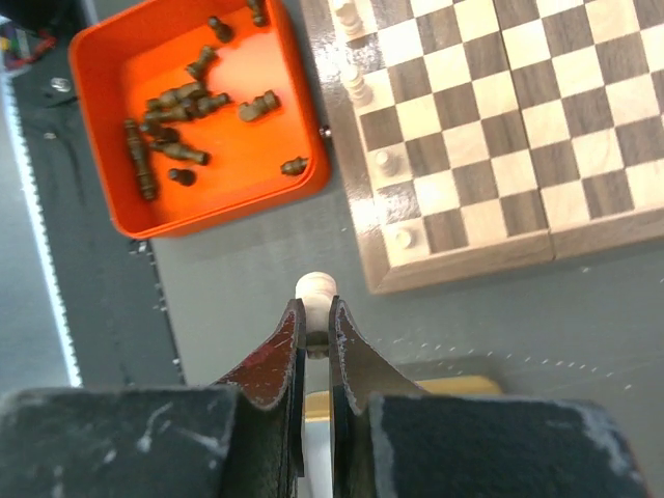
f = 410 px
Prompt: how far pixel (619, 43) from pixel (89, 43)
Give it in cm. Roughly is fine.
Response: 42

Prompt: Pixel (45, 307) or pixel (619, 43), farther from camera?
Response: pixel (45, 307)

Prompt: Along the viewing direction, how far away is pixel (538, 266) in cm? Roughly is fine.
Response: 33

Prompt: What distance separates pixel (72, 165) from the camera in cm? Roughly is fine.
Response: 41

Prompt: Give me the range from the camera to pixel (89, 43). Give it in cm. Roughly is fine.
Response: 35

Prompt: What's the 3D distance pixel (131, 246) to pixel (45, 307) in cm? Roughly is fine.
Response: 13

